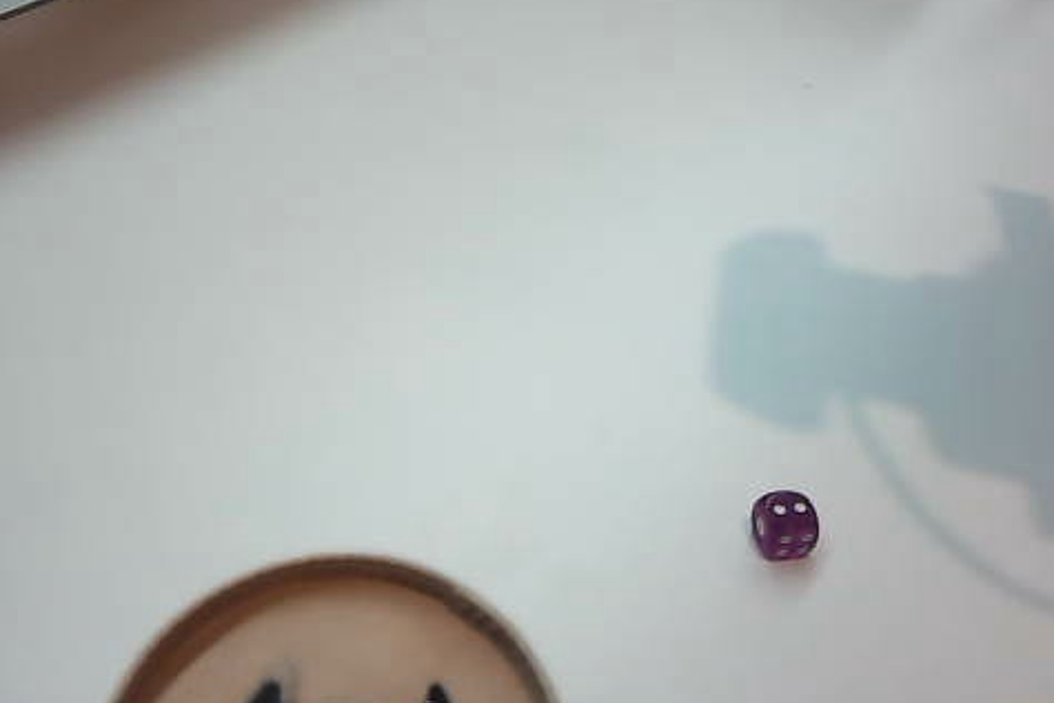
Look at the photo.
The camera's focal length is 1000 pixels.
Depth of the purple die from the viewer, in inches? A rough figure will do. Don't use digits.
nine inches
